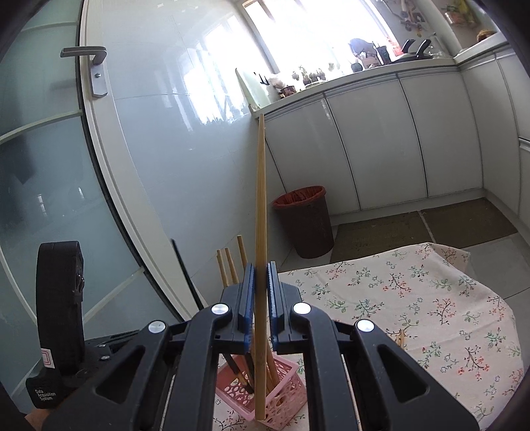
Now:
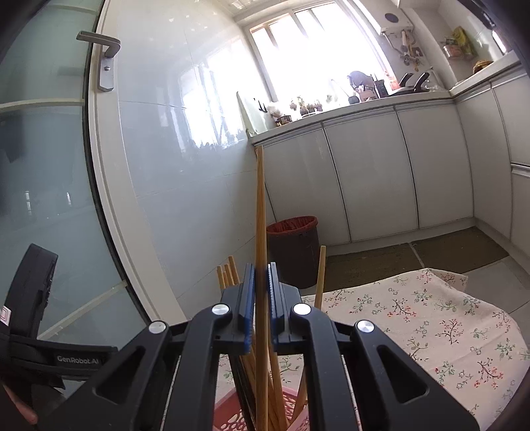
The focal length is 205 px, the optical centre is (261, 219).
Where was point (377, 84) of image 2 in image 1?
[379, 50]
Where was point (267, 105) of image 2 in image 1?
[268, 78]
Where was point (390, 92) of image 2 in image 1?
[393, 58]
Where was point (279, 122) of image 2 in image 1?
[282, 93]
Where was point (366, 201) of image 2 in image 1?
[373, 170]
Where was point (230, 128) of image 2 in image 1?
[234, 102]
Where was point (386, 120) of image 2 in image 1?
[390, 88]
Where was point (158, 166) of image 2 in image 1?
[163, 154]
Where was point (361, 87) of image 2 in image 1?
[363, 54]
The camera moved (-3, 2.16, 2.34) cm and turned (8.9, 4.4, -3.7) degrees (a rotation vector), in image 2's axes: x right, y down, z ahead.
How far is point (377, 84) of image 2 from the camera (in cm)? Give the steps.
In image 1: (379, 50)
Lens distortion: too large to triangulate
Depth by eye ≈ 109.3 cm
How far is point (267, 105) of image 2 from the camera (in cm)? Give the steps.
In image 1: (268, 78)
Lens distortion: too large to triangulate
Depth by eye ≈ 143.8 cm
